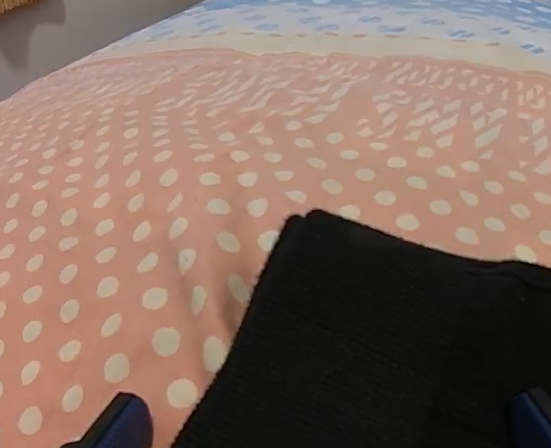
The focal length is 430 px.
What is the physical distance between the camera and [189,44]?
0.43 meters

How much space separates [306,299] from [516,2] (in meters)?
0.76

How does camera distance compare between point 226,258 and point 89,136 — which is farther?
point 89,136

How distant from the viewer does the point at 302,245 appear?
0.12 meters

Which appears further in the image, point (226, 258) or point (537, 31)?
point (537, 31)

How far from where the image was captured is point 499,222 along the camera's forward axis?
6.09 inches

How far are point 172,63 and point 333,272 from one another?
12.87 inches

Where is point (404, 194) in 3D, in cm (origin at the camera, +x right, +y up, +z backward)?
(5.4, 1.3, -17.4)

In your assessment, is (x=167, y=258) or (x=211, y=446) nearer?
(x=211, y=446)

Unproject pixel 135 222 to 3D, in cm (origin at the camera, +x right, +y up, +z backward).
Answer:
(-5.9, 0.2, -17.4)

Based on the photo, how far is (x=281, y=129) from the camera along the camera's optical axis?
23.1 centimetres

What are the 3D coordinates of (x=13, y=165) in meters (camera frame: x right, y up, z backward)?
(-0.174, 0.043, -0.246)

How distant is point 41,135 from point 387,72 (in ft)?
0.84

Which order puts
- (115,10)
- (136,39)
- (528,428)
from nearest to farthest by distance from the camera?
(528,428) < (136,39) < (115,10)

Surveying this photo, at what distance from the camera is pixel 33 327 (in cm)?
14.1

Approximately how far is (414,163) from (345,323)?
0.375 ft

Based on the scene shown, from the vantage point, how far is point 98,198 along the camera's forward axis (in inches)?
7.66

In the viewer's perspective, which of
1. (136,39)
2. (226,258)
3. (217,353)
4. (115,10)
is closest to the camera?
(217,353)

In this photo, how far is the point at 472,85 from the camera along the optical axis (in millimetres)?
269

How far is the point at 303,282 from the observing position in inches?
4.49

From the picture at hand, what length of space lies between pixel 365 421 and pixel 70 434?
8.6 cm

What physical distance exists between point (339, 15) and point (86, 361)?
1.554 ft

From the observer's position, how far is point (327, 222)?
12.7cm
